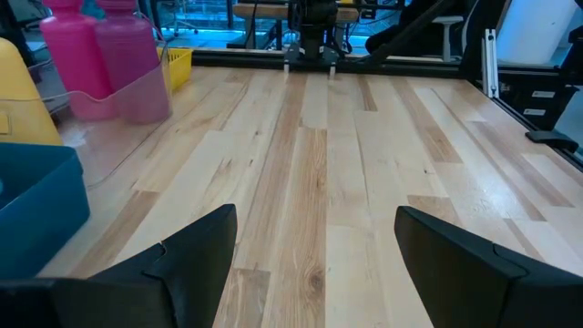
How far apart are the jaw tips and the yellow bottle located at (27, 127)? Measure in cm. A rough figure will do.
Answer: approx. 35 cm
